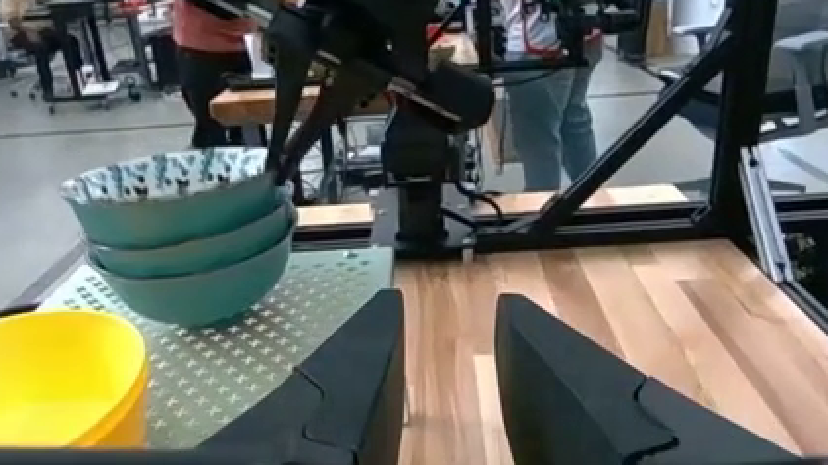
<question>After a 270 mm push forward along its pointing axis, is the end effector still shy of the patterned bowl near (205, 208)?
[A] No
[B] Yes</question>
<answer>A</answer>
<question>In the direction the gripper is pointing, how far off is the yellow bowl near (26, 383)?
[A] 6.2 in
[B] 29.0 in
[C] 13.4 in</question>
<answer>A</answer>
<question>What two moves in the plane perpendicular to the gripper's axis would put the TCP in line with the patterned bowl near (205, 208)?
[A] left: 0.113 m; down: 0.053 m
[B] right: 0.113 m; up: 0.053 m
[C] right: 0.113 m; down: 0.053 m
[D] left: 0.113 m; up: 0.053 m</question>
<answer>A</answer>
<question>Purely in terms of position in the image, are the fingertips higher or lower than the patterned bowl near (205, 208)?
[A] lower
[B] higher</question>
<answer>A</answer>
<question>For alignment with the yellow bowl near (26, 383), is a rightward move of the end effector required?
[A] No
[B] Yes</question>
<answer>A</answer>
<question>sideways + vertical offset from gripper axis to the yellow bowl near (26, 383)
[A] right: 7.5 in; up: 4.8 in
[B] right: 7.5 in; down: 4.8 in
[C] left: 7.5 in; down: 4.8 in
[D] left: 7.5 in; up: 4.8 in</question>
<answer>C</answer>
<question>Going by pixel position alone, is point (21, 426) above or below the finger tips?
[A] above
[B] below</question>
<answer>B</answer>
